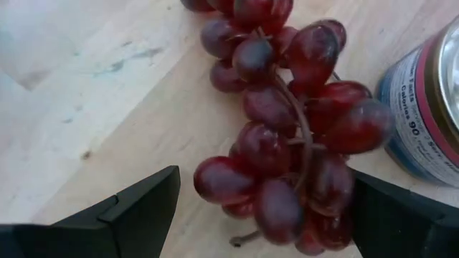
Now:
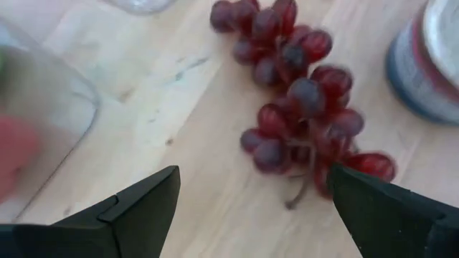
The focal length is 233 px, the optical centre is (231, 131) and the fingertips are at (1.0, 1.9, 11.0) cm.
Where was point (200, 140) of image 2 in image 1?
[132, 158]
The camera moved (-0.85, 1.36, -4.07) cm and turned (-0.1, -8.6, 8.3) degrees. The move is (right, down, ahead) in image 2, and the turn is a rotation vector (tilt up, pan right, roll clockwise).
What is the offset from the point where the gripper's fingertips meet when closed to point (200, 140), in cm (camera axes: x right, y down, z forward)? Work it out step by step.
Match in image 1: (132, 158)
Lens distortion: small
Without the rotation = (132, 158) rotated by (0.1, 8.6, -8.3) degrees = (176, 167)
Parallax in y = 167 − 140 = 27 px
Pixels from centre = 167 − 131 = 36 px
Depth = (focal length × move down − pixels from centre × move ahead) / parallax = (233 × 1.36 − 36 × (-4.07)) / 27 = (316.88 − (-146.52)) / 27 = 463.4 / 27 = 17.2 cm
Right of the camera = (x − centre x) × depth / focal length = (200 − 231) × 17.2 / 233 = -2.3 cm
Down from the camera = (y − centre y) × depth / focal length = (140 − 131) × 17.2 / 233 = 0.7 cm
From the fingertips = (right, down, depth) − fingertips = (-2.3, 0.7, 17.2) − (1.0, 1.9, 11.0) = (-3.3, -1.2, 6.2) cm
Between the fingers? no
